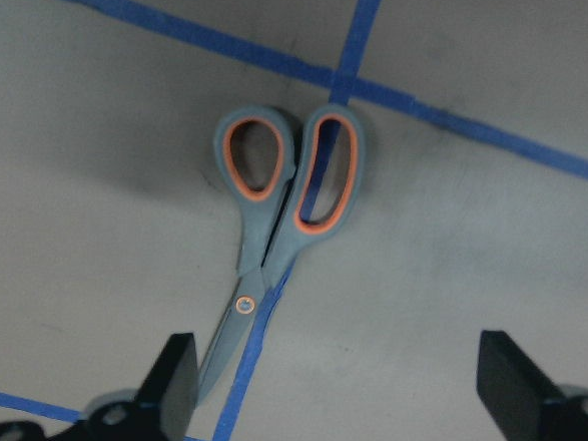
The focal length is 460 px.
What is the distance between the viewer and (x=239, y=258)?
24.6 cm

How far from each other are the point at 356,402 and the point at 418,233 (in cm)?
10.9

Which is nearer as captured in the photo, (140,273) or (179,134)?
(179,134)

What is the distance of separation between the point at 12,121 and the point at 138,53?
0.236 feet

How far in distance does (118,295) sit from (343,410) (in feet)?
0.480

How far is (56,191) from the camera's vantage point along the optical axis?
237mm

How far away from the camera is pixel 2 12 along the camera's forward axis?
21.6cm

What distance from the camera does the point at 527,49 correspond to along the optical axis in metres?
0.227

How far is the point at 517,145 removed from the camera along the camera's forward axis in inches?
9.39

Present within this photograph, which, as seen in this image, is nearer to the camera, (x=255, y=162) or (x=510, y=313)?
(x=255, y=162)

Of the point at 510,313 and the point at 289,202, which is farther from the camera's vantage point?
the point at 510,313

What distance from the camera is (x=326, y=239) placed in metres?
0.246

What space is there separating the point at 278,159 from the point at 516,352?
142 mm

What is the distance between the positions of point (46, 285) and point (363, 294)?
0.172 metres

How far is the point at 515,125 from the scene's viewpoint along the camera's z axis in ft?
0.773

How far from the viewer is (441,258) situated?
0.828 feet

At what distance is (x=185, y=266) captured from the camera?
0.248 m

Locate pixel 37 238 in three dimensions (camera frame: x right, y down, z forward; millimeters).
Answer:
(-134, 9, 244)

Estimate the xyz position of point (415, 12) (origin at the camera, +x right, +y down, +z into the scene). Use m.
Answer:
(0.058, -0.099, 0.220)

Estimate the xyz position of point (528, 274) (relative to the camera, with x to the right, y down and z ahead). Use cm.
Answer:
(13.1, 3.0, 25.7)

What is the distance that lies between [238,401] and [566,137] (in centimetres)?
23.2
